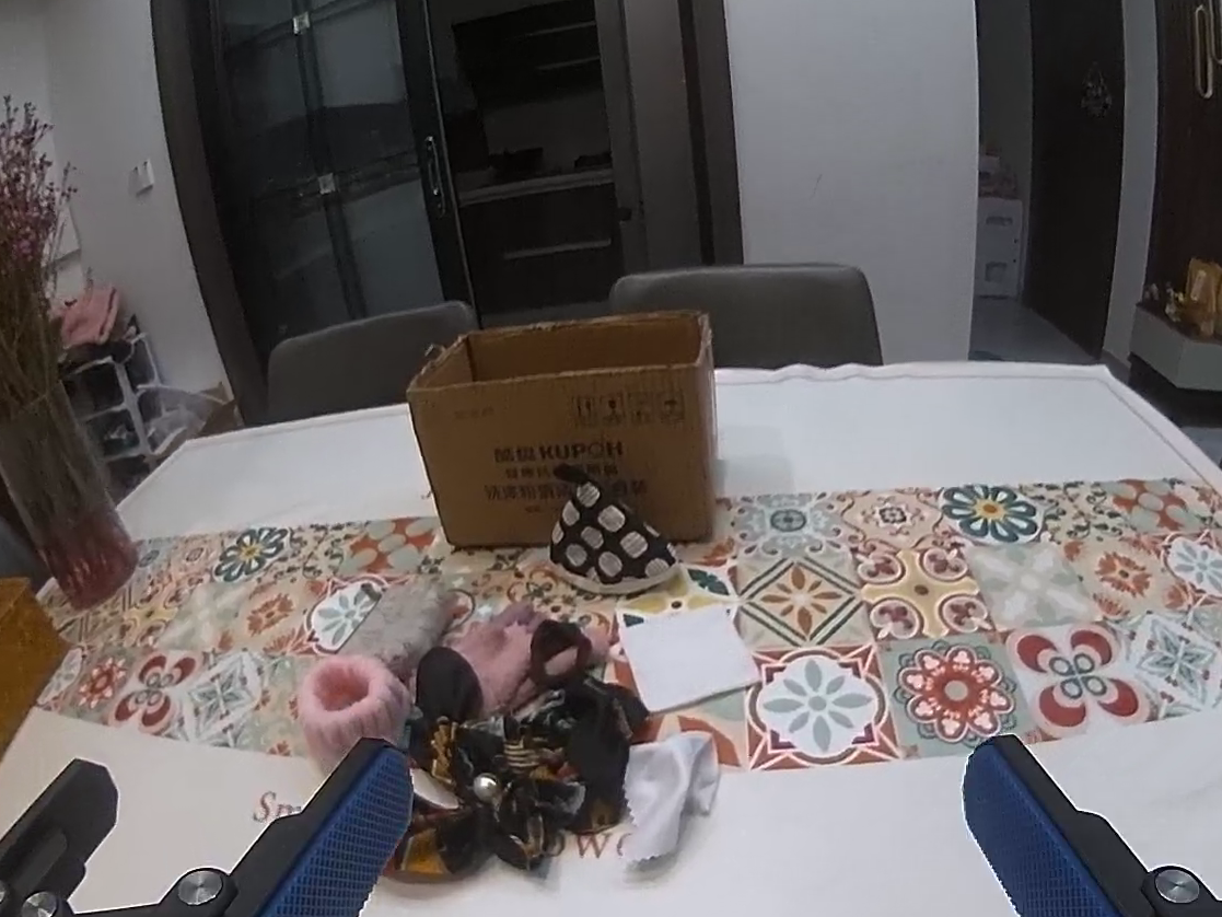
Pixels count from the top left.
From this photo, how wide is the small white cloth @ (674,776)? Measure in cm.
4.8 centimetres

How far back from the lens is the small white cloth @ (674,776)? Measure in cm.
33.9 centimetres

